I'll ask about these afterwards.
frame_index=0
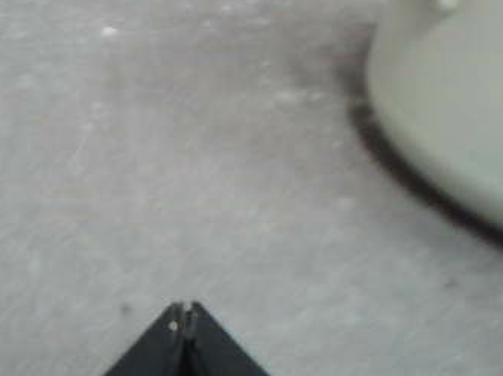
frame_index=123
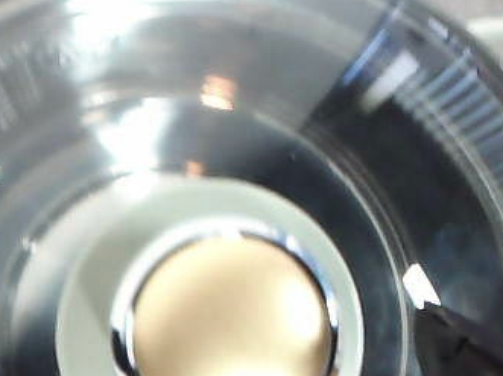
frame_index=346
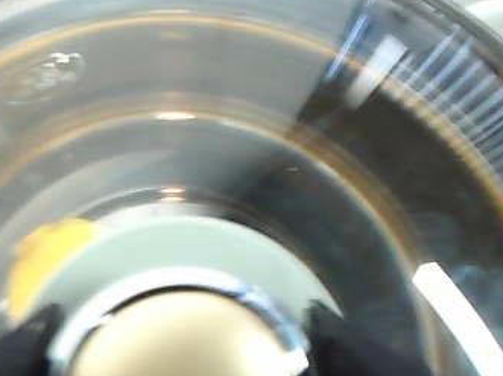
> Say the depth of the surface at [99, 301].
4.1 in
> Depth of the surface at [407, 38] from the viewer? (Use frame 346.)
7.0 in
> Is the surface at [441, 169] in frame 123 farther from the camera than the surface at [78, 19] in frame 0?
no
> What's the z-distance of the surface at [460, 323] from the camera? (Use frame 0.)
11.9 in
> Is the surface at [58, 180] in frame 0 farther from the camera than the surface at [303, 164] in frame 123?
yes
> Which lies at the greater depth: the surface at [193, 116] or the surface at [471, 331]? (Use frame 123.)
the surface at [193, 116]
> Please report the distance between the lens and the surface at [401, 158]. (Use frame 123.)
10.0 in
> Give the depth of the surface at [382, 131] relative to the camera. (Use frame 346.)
7.4 in
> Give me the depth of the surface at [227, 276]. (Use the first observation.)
11.9 in
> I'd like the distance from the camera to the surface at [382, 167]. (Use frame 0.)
15.3 in
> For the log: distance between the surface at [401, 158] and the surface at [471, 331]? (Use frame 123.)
5.5 in
